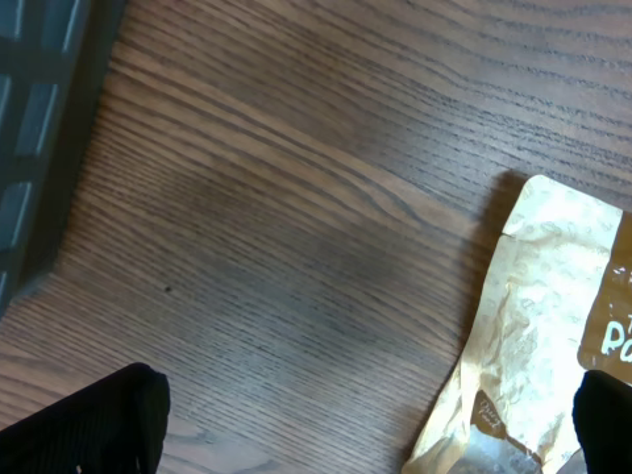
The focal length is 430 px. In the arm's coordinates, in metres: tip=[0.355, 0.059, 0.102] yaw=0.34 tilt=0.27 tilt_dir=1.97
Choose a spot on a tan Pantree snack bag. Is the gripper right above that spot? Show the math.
Tan Pantree snack bag: at (608, 298)
Where the gripper would land: (368, 265)
Gap right in the picture ≈ 0.098 m
Gap up in the picture ≈ -0.004 m
Picture right, in the arm's axes = (cos(yaw), sin(yaw)) = (cos(0.34), sin(0.34)) = (0.943, 0.333)
Picture up, in the arm's axes = (-sin(yaw), cos(yaw)) = (-0.333, 0.943)
Move = gap right · picture right + gap up · picture up = 0.098 · (0.943, 0.333) + (-0.004) · (-0.333, 0.943) = (0.094, 0.029) m
Goal = tip + move = (0.355, 0.059) + (0.094, 0.029) = (0.449, 0.088) m
Distance to move = √(0.094² + 0.029²) = 0.098 m
Lined up (within 0.02 m)? 0.098 ≥ 0.02, so no
